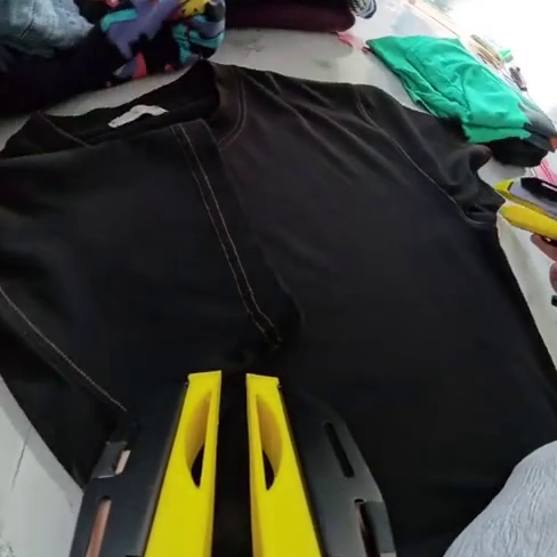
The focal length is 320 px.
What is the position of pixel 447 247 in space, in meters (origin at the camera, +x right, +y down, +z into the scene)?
(0.194, -0.045, 0.354)

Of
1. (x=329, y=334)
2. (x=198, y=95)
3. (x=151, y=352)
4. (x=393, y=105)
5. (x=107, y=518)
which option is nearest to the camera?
(x=107, y=518)

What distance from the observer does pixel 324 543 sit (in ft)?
0.173

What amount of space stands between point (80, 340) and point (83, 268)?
56 mm

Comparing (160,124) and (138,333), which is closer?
(138,333)

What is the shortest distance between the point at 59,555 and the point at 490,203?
0.610m

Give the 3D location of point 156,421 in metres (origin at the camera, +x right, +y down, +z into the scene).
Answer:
(-0.037, 0.042, 0.085)

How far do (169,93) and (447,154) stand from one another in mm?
382

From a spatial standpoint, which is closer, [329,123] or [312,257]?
[312,257]

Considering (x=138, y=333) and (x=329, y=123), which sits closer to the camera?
(x=138, y=333)

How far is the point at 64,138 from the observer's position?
24.5cm

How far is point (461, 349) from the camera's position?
30.1 centimetres

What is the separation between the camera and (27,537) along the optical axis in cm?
12.3

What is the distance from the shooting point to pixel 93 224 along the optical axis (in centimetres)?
23.0

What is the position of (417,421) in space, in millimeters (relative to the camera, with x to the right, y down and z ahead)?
(126, 117, 250)

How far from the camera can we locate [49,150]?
24.0cm

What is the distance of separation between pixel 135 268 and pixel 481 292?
365 millimetres

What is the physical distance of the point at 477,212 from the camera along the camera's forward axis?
0.401 meters

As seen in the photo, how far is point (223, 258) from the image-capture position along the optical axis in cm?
24.9

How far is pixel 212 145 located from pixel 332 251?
143 millimetres

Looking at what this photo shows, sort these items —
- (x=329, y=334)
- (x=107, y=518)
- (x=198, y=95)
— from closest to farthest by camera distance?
(x=107, y=518)
(x=329, y=334)
(x=198, y=95)

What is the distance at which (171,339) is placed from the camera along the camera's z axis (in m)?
0.211

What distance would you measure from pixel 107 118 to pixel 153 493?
1.128ft
